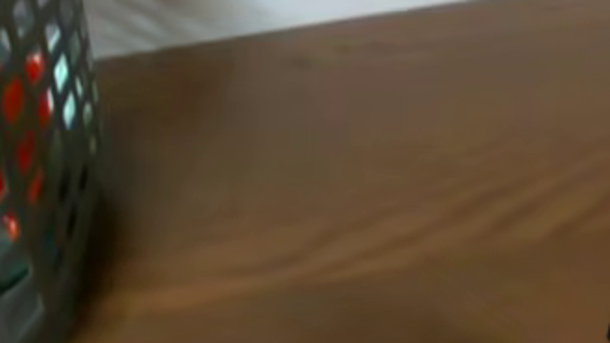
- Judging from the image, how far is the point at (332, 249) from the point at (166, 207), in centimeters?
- Around 11.9 cm, point to point.
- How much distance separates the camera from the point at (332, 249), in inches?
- About 14.0 in.
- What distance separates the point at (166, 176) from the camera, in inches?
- I'd estimate 16.9 in.
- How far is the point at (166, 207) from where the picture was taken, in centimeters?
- Looks like 39.9 cm.
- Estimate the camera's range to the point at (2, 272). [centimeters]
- Looks like 25.1 cm.
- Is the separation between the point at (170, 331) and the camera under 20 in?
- yep
